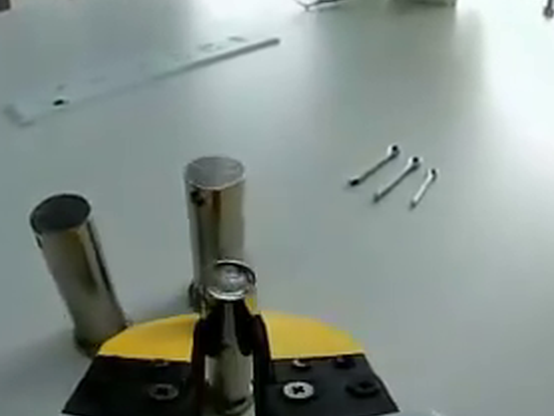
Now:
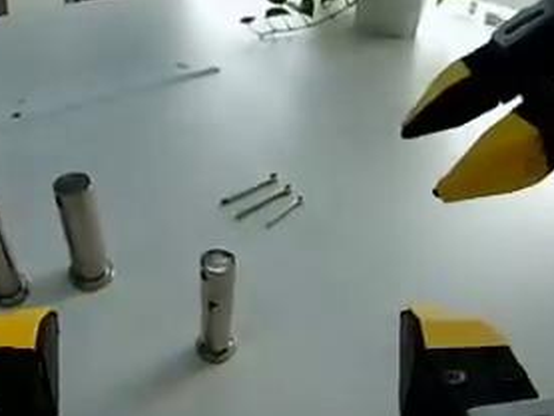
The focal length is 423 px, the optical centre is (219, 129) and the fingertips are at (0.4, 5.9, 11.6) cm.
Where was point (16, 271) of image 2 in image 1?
[118, 307]
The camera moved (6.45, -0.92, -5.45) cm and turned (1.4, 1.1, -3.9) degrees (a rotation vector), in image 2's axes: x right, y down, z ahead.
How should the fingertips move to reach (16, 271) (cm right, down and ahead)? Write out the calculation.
Same point in image 1: (118, 307)
Lens distortion: too large to triangulate
Estimated depth ≈ 19.8 cm
Right of the camera ≈ -10.8 cm
Down from the camera ≈ 7.6 cm
Offset = (right, down, depth) − fingertips = (-10.8, 7.6, 19.8) − (0.4, 5.9, 11.6) = (-11.2, 1.7, 8.2) cm
Would closing now pinch that exact spot? no
